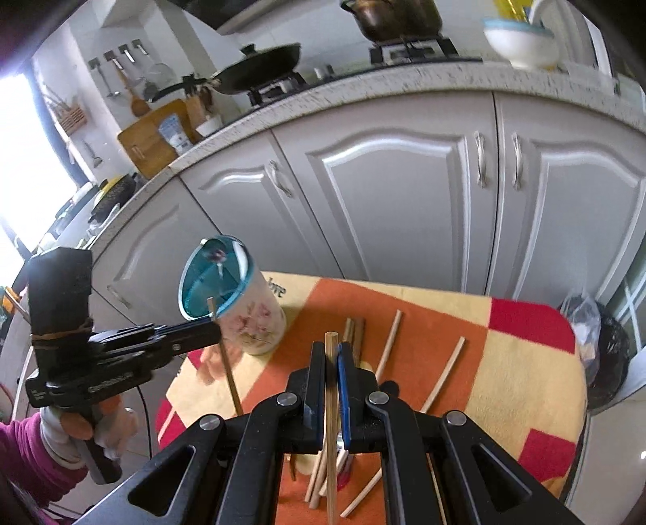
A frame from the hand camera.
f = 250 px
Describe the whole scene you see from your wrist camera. A kitchen with pale cabinets and a speckled countertop curves across the background, with pans on the stove and utensils on the wall. In front is a small table with a colourful checked cloth, holding several thin wooden sticks and a floral container. Another hand-held black gripper, held by someone in a magenta sleeve, reaches in from the left.
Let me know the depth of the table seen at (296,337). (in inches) 13.7 in
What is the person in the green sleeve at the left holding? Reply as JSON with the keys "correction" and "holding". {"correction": "the sleeve is magenta, not green", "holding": "a black hand-held gripper"}
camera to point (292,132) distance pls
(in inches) 17.4 in
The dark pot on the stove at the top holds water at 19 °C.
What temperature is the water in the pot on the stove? The water in the pot is at 19 °C.
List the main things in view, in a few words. Wooden sticks, floral container, checked cloth, grippers, cabinets, pans, cutting board
